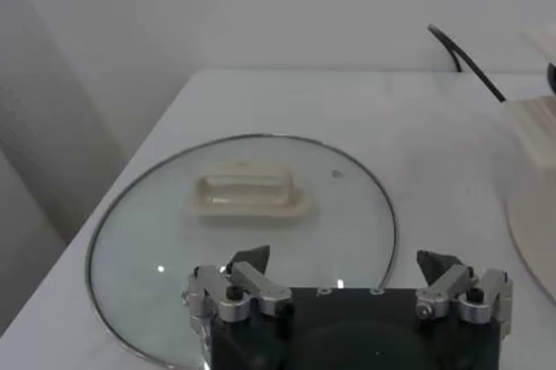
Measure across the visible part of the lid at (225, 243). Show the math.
Physical size ≈ 27.1 cm
Edge pixels: (94, 303), (373, 177)
Apparent size = √((373 - 94)² + (303 - 177)²) = 306 px
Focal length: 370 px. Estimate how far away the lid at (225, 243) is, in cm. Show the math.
Distance from the camera = focal length × physical size / apparent size = 370 × 27.1 / 306 = 32.8 cm
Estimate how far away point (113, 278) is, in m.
0.291
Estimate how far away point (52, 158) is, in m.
0.720
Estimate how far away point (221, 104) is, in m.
0.516
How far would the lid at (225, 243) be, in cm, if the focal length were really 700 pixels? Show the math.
Distance from the camera = focal length × physical size / apparent size = 700 × 27.1 / 306 = 62.0 cm
